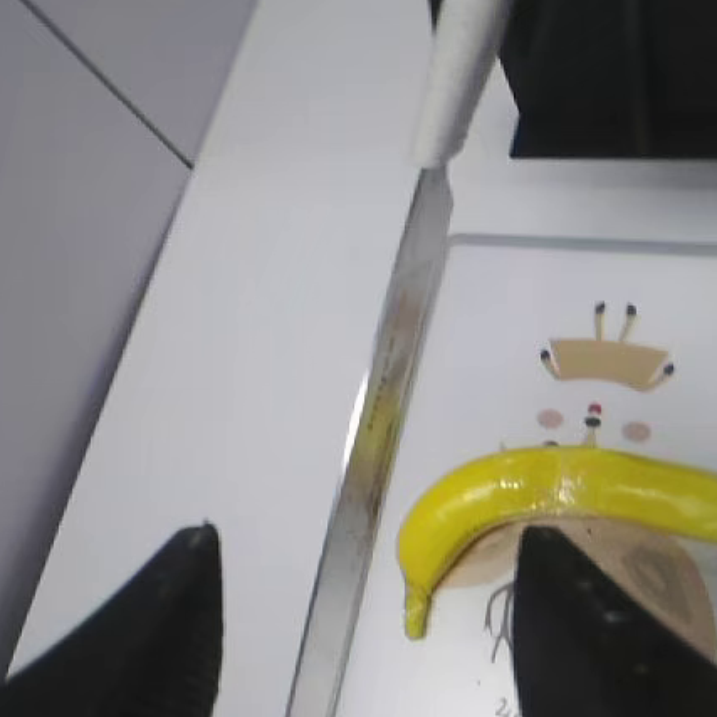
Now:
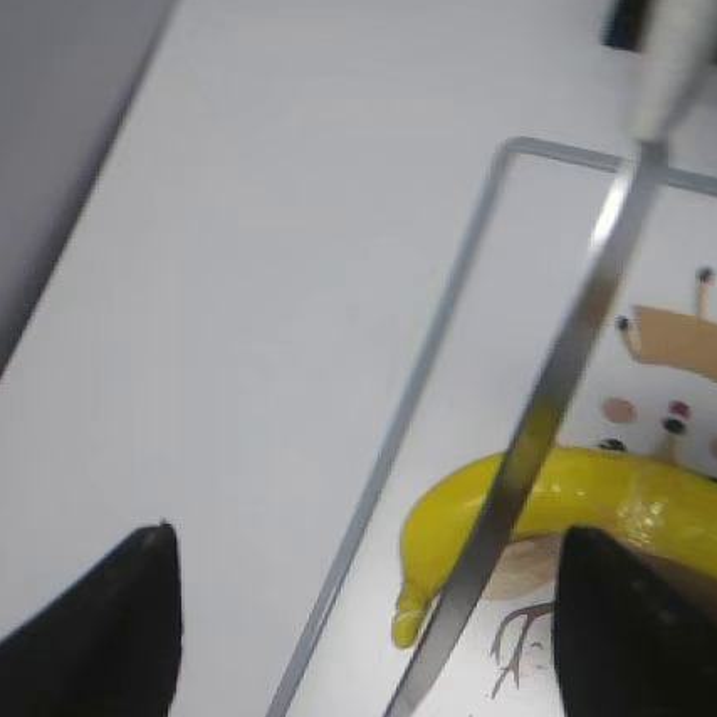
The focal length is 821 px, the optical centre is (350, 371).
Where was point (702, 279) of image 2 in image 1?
[599, 311]
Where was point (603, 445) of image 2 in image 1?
[542, 446]
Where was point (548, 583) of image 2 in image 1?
[514, 567]
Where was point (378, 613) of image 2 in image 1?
[391, 613]
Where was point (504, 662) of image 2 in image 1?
[496, 632]
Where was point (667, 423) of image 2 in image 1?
[588, 421]
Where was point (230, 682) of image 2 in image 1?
[284, 696]
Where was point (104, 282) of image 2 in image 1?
[143, 397]
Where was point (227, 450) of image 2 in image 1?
[256, 510]
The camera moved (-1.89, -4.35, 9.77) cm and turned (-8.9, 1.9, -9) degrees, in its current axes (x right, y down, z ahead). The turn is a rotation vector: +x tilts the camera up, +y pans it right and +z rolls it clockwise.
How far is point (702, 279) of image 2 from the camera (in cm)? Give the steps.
Same point in image 1: (599, 311)
Lens distortion: small
Without the rotation = (599, 311) rotated by (8.9, -1.9, 9) degrees = (591, 221)
Parallax in x = 591 - 702 = -111 px
Pixels from centre = 591 - 350 = 241 px
Depth = (focal length * move right - pixels from centre * move ahead) / parallax = (821 * (-1.89) - 241 * 9.77) / (-111) = (-1551.69 - 2354.57) / (-111) = -3906.26 / (-111) = 35.2 cm
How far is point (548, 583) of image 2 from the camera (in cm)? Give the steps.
Same point in image 1: (514, 567)
Lens distortion: small
Without the rotation = (514, 567) rotated by (8.9, -1.9, 9) degrees = (460, 456)
Parallax in y = 456 - 583 = -127 px
Pixels from centre = 456 - 371 = 85 px
Depth = (focal length * move down - pixels from centre * move ahead) / parallax = (821 * (-4.35) - 85 * 9.77) / (-127) = (-3571.35 - 830.45) / (-127) = -4401.8 / (-127) = 34.7 cm
